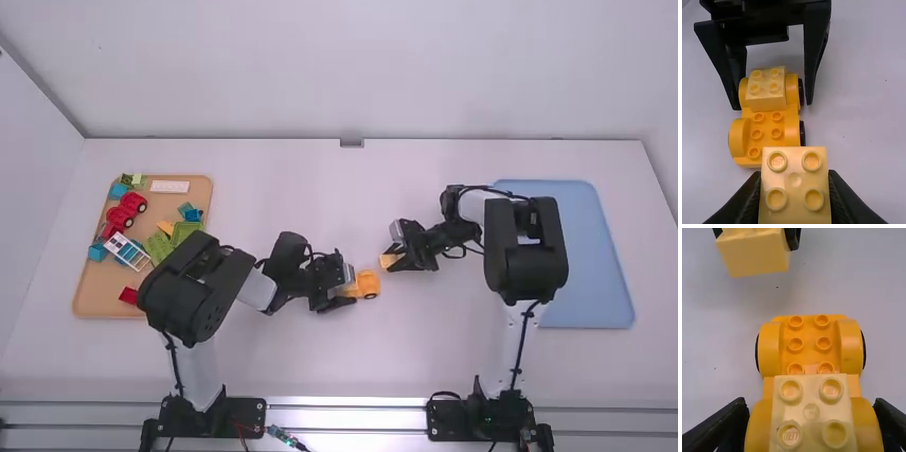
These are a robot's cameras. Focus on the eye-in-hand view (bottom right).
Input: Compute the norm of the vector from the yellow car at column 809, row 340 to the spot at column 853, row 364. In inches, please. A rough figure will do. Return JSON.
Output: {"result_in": 1}
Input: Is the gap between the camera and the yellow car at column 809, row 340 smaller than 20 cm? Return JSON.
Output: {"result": true}
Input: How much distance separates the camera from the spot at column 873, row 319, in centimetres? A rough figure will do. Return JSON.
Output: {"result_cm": 14}
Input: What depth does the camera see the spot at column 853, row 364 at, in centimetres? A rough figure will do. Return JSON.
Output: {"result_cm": 9}
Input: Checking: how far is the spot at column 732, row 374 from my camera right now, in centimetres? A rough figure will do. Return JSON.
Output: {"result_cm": 12}
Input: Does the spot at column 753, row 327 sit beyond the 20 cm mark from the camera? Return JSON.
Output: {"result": false}
